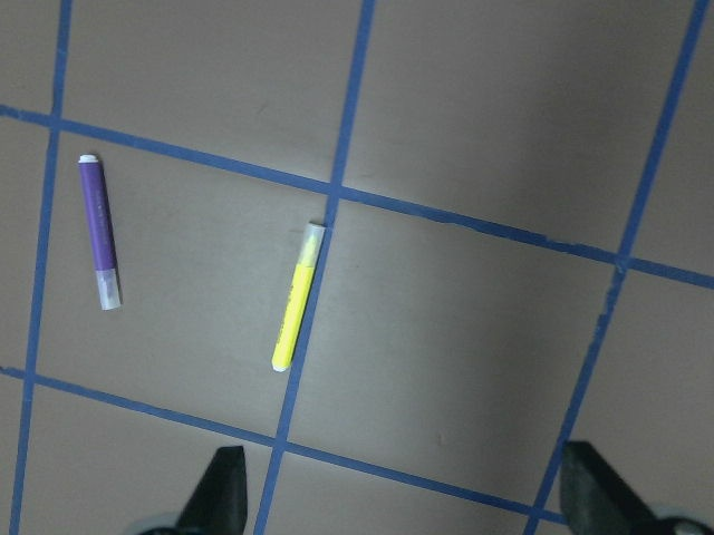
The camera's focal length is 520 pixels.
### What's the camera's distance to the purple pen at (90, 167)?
roughly 0.427 m

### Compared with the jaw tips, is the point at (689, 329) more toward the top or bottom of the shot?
top

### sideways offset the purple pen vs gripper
left by 0.237 m

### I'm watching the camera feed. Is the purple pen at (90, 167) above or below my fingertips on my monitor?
above

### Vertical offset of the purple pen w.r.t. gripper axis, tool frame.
up by 0.111 m

